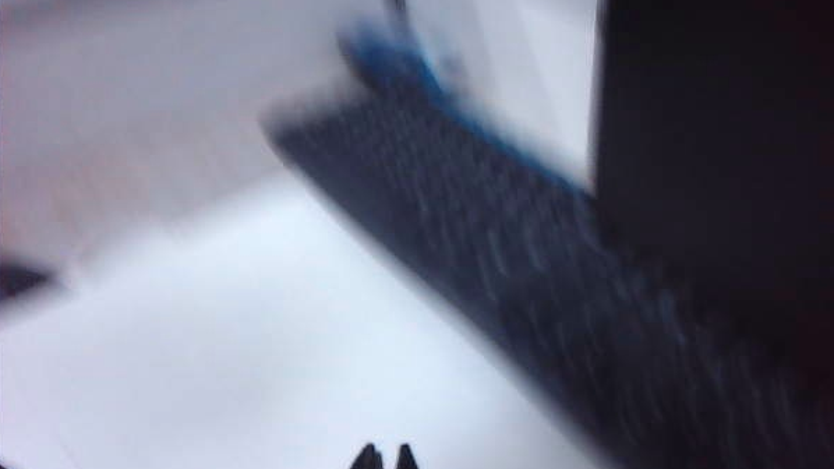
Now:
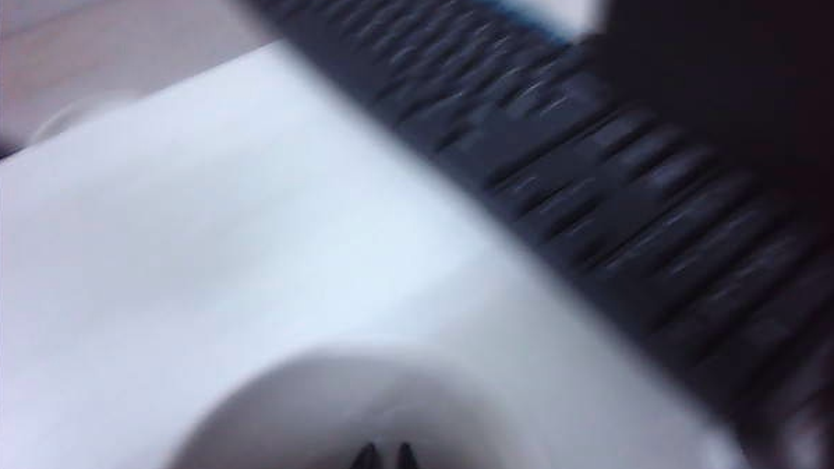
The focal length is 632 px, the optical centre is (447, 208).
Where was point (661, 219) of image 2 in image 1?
[667, 373]
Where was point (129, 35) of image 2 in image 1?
[165, 163]
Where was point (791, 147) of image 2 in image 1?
[783, 322]
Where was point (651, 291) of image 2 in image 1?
[658, 449]
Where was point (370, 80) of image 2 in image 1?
[389, 220]
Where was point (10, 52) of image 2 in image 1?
[53, 175]
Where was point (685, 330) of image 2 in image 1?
out of view
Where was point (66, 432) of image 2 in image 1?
out of view
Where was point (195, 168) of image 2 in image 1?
[219, 300]
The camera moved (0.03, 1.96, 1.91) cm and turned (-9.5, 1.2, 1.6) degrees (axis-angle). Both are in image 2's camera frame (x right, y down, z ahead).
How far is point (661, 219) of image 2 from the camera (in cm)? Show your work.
Match in image 1: (667, 373)
Lens distortion: small
With the camera's turn undone = (667, 373) rotated by (9.5, -1.2, -1.6) degrees = (649, 258)
Disparity in y = 258 − 219 = 39 px
Pixels from centre = 258 − 208 = 50 px
Depth = (focal length × move down − pixels from centre × move ahead) / disparity = (632 × 1.96 − 50 × 1.91) / 39 = (1238.72 − 95.5) / 39 = 1143.22 / 39 = 29.3 cm
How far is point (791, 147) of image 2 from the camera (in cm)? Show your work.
Match in image 1: (783, 322)
Lens distortion: small
With the camera's turn undone = (783, 322) rotated by (9.5, -1.2, -1.6) degrees = (763, 206)
Disparity in y = 206 − 147 = 59 px
Pixels from centre = 206 − 208 = -2 px
Depth = (focal length × move down − pixels from centre × move ahead) / disparity = (632 × 1.96 − (-2) × 1.91) / 59 = (1238.72 − (-3.82)) / 59 = 1242.54 / 59 = 21.1 cm
